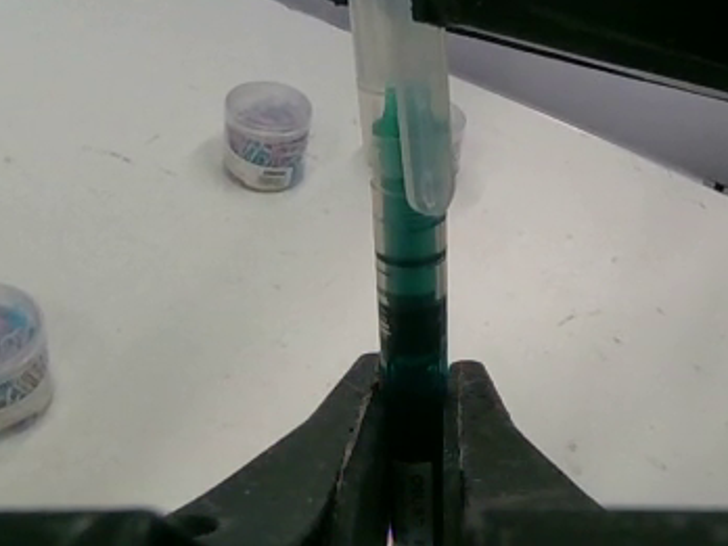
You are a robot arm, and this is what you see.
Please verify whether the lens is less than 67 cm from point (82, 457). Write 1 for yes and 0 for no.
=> 1
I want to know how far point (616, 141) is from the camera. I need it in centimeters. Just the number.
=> 76.6
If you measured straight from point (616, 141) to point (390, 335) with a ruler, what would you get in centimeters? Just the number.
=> 70.1
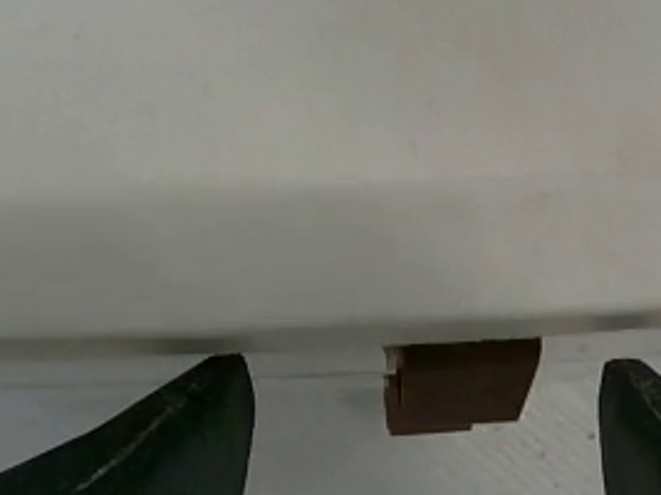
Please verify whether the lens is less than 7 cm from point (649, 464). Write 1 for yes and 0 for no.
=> 0
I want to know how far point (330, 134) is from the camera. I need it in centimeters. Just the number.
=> 10.8
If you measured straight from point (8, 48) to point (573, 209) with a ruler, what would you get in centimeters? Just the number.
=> 6.4
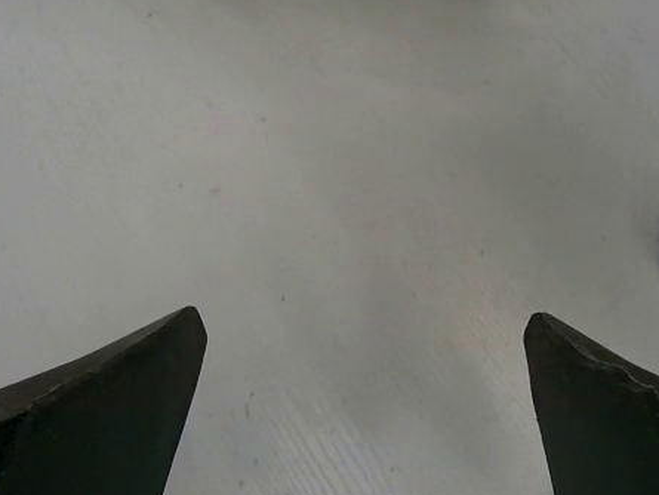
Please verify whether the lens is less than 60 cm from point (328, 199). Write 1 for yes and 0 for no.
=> 1
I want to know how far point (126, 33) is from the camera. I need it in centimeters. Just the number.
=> 33.4
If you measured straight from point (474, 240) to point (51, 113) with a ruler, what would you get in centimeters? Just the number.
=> 23.9
